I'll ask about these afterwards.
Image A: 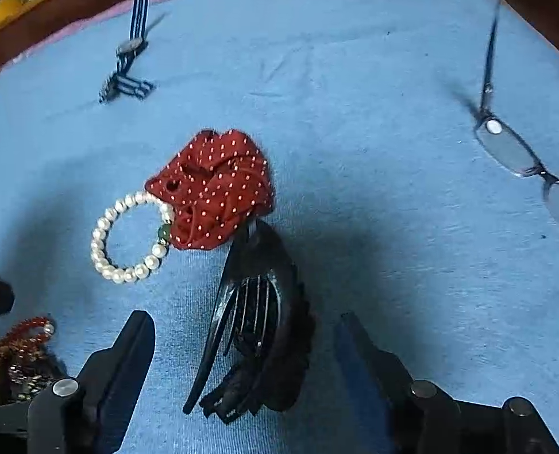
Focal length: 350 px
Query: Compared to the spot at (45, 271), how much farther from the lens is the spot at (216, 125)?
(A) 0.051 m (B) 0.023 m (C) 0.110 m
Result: (A) 0.051 m
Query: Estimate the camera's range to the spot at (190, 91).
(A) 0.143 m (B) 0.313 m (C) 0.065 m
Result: (B) 0.313 m
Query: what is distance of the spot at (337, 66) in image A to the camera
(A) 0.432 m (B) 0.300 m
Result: (B) 0.300 m
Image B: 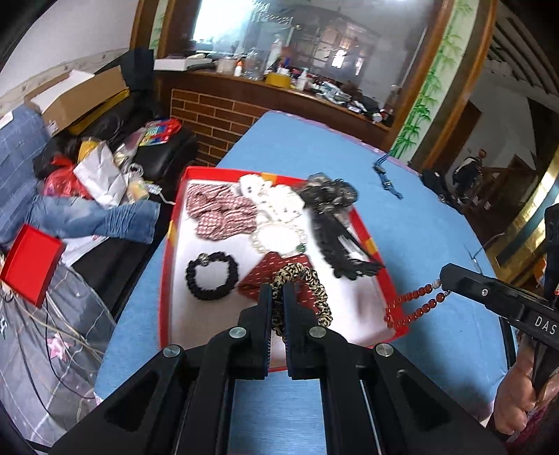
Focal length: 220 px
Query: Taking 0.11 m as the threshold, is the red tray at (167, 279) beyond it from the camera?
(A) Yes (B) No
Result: (A) Yes
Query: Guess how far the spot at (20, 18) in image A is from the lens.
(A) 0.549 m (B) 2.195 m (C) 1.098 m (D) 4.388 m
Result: (A) 0.549 m
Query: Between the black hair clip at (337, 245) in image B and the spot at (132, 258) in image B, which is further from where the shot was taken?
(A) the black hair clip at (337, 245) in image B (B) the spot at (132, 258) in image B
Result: (B) the spot at (132, 258) in image B
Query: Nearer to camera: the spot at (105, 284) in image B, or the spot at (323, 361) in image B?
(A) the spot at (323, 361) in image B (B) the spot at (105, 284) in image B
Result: (A) the spot at (323, 361) in image B
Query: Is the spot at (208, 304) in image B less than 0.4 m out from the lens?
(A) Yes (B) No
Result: (A) Yes
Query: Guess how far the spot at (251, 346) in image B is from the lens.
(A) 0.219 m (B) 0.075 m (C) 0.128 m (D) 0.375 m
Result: (B) 0.075 m
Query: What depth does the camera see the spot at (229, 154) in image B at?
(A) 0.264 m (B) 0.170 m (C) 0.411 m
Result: (C) 0.411 m
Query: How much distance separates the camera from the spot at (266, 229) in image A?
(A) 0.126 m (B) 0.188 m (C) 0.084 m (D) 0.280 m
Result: (B) 0.188 m
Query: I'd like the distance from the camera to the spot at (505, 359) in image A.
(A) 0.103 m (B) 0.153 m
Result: (B) 0.153 m
